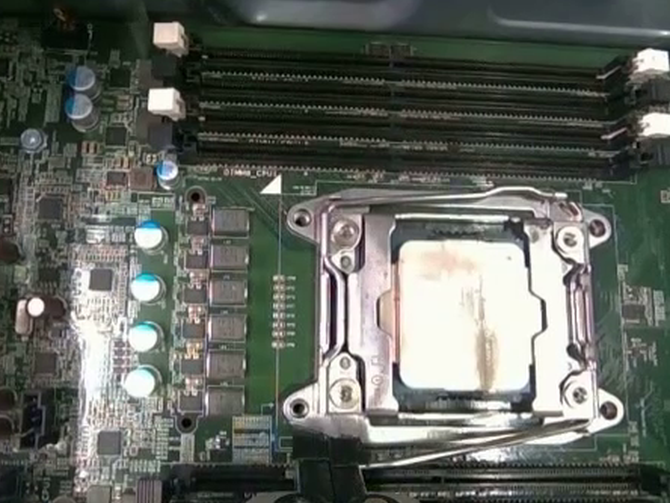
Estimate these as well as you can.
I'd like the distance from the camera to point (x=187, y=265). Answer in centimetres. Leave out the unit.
17.7
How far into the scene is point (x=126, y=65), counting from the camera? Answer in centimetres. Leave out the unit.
18.4
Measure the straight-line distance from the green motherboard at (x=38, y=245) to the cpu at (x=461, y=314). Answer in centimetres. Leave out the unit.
12.7
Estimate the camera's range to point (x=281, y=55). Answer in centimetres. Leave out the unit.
18.8
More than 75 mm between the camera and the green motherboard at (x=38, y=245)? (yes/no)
Yes.
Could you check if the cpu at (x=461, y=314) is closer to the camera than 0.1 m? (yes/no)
No.
